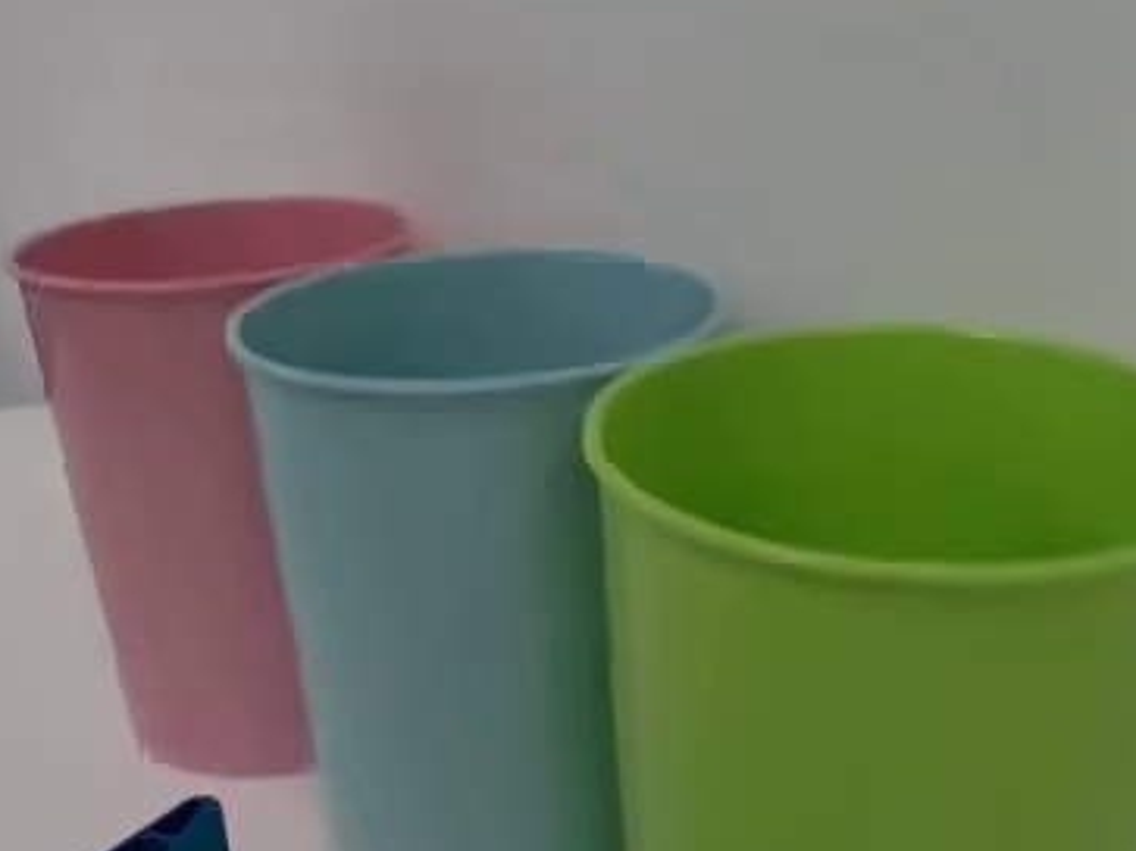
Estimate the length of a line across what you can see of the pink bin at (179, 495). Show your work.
True size ≈ 23.1 cm
Edge pixels: (125, 693), (222, 203)
Size in pixels = √((222 − 125)² + (693 − 203)²) = 500 px
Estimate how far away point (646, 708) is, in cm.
30.1
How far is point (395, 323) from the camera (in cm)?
46.6
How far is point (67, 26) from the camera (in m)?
0.728
